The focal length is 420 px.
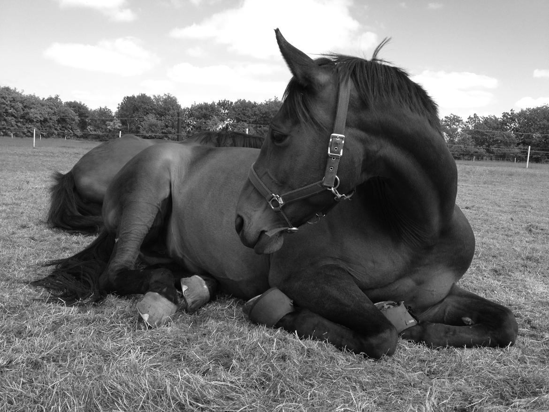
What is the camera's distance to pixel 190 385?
1890 millimetres

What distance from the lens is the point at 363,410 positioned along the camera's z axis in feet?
5.94

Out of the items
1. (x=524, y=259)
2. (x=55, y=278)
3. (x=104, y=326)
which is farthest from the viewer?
(x=524, y=259)

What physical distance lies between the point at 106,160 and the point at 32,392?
5.03m

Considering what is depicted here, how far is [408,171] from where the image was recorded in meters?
2.42

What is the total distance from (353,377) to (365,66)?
1680 mm

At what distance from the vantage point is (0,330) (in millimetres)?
2494

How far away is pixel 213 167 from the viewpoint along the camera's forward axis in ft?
12.5

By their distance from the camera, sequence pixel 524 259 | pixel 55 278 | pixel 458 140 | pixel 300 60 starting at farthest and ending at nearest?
pixel 458 140 > pixel 524 259 > pixel 55 278 > pixel 300 60

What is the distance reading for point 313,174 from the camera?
2219 mm

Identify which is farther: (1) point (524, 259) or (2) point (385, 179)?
(1) point (524, 259)

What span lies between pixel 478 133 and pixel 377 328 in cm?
3234

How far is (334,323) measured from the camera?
2.56 metres

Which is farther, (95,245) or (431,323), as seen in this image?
(95,245)

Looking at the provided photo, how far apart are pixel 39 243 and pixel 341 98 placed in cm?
429

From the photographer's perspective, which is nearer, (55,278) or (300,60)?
(300,60)

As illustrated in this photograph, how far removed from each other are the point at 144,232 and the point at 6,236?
2552mm

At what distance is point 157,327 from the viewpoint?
268 cm

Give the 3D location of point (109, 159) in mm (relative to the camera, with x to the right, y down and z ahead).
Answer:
(-2542, -710, 6391)

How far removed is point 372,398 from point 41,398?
4.76ft

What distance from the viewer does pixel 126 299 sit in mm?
3248

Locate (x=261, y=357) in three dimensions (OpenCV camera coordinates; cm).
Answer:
(-7, 81, 221)

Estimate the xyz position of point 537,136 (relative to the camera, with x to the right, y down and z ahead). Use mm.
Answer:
(21959, -5779, 34719)
